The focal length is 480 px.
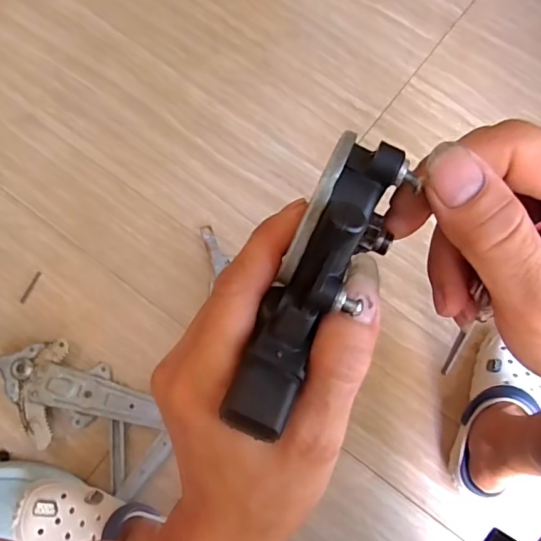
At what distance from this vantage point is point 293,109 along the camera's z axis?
0.889 metres

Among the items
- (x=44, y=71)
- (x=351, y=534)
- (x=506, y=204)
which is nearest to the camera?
(x=506, y=204)

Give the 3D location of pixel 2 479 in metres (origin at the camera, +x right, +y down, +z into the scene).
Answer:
(-0.377, 0.299, 0.669)

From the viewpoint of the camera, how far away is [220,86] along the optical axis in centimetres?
90.4

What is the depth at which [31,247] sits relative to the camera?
818 mm

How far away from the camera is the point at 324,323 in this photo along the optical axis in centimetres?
17.5

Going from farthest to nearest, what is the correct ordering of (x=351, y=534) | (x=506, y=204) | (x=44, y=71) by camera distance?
(x=44, y=71), (x=351, y=534), (x=506, y=204)

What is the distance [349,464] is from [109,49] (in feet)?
2.794

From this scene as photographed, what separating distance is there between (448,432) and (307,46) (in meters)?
0.718

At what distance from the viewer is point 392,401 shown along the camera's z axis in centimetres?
72.8

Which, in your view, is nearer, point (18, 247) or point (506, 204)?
point (506, 204)

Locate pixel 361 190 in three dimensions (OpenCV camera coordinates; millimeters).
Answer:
(32, -27, 170)

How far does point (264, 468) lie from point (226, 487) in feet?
0.058

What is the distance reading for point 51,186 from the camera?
85.4 centimetres

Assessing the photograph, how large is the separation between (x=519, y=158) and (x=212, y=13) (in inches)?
36.46

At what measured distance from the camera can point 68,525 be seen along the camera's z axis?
60.2cm

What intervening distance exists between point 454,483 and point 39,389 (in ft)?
2.078

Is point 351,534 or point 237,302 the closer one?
point 237,302

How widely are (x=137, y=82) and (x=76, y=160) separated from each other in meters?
0.184

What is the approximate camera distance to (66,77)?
0.929 metres

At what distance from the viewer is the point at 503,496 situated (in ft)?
2.158

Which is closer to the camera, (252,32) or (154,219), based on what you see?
(154,219)

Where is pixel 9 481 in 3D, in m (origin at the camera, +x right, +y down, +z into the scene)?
(-0.365, 0.299, 0.664)
